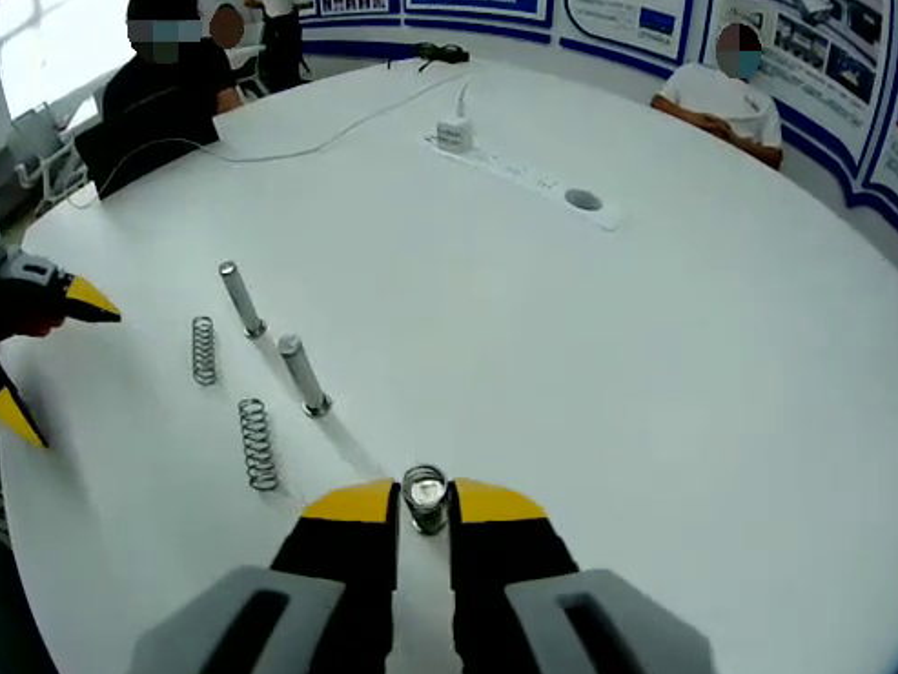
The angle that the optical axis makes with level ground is 51°.
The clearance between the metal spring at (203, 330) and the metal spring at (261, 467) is 1.1 in.
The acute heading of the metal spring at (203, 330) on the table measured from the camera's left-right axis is 66°.
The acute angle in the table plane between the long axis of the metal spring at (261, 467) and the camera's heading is 27°.
